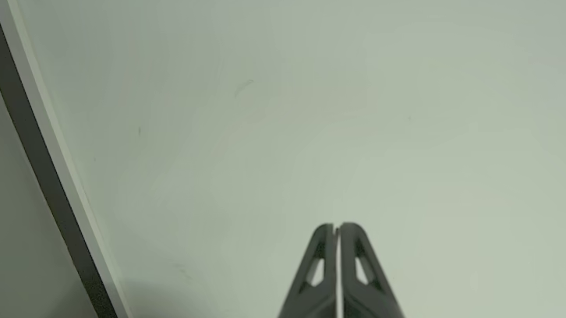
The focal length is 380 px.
> camera to the spot at <511, 175> distance pls
Along the camera's viewing axis, the spot at <511, 175> is 57.4 cm out.
> distance the spot at <300, 10> and the spot at <455, 61>
The vector from the spot at <300, 10> to the spot at <455, 61> has a length of 22.5 cm.
> I want to know how far the spot at <532, 127> is from the spot at <511, 175>.
The spot at <532, 127> and the spot at <511, 175> sit about 8.3 cm from each other.
> Could you check if the spot at <300, 10> is closer to the camera than 20 cm?
no
> Give the depth of the spot at <455, 61> relative to the camera.
The z-distance from the camera to the spot at <455, 61> is 52.8 cm.
> Tell me the distance between the spot at <327, 13> and the spot at <284, 245>.
The straight-line distance between the spot at <327, 13> and the spot at <284, 245> is 39.6 cm.
> What depth does the camera see the spot at <531, 296> at?
From where the picture was taken, the spot at <531, 296> is about 65.6 cm away.
